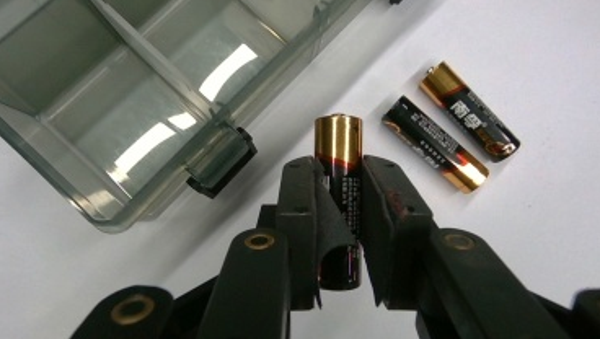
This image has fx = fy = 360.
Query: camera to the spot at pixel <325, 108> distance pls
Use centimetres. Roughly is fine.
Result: 20 cm
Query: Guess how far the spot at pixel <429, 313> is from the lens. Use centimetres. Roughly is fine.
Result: 7 cm
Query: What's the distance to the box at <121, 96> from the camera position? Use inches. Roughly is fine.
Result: 8 in
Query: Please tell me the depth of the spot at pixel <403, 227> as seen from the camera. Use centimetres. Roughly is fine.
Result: 7 cm
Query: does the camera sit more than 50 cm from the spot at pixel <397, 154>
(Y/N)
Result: N
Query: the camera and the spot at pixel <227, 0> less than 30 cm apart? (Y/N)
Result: Y
